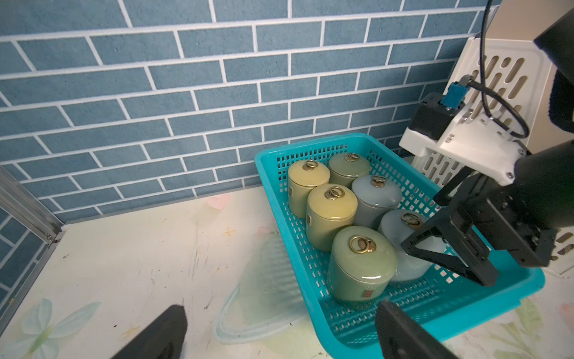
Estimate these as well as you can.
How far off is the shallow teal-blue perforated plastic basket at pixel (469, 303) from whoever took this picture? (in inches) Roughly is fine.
8 in from the camera.
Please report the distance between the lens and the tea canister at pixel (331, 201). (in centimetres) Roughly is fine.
It's 32 cm away.
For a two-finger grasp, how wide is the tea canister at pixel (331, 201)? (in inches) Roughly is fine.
Best guess: 3 in.
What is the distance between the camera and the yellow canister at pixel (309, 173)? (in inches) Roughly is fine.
That's 15 in.
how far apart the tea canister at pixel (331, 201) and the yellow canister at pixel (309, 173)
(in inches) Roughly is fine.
About 3 in apart.
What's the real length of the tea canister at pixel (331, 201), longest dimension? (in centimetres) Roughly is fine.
Roughly 11 cm.
